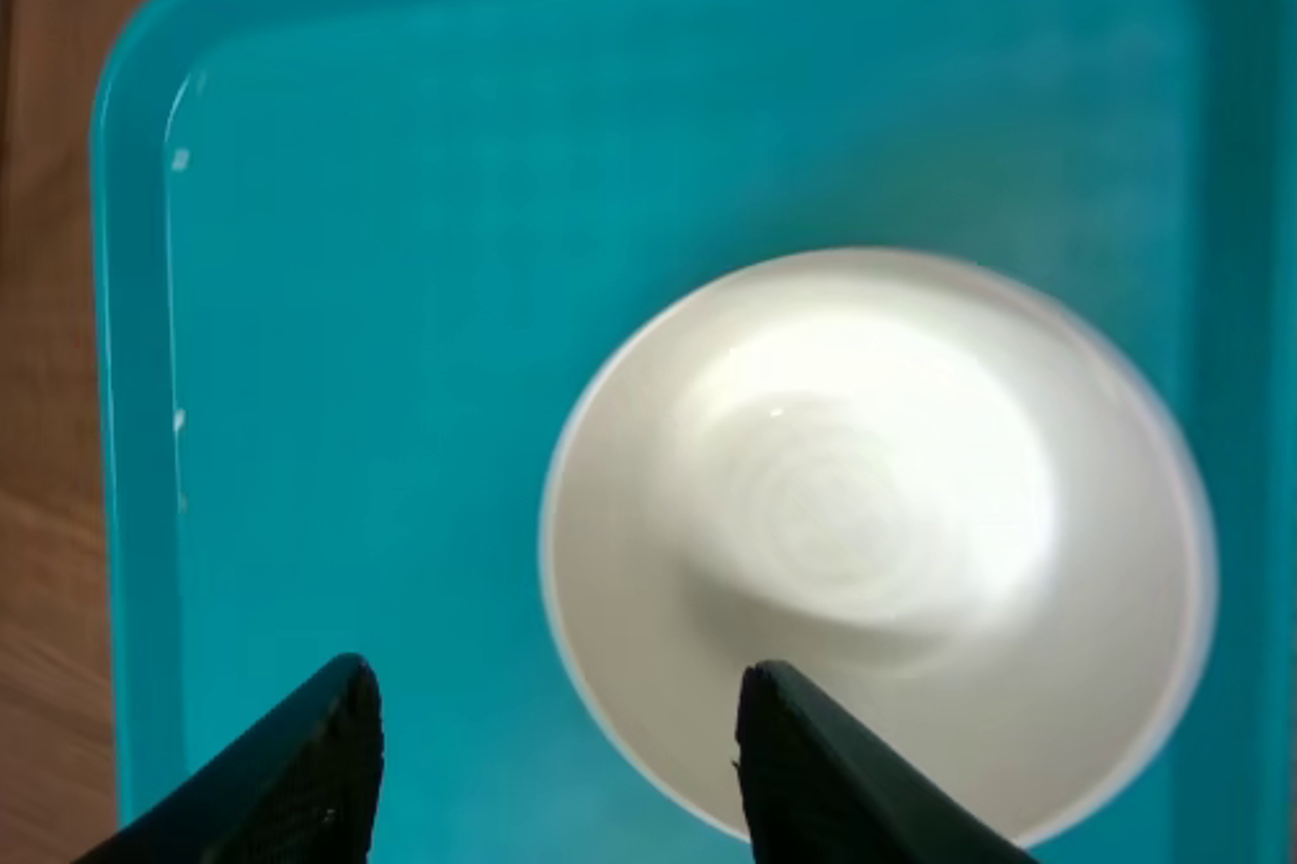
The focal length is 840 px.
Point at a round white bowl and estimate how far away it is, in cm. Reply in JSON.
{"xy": [877, 493], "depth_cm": 20.0}
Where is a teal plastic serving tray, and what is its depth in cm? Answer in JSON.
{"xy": [457, 137], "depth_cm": 23.3}
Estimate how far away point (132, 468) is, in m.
0.267
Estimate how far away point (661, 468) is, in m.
0.213
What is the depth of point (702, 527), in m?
0.214
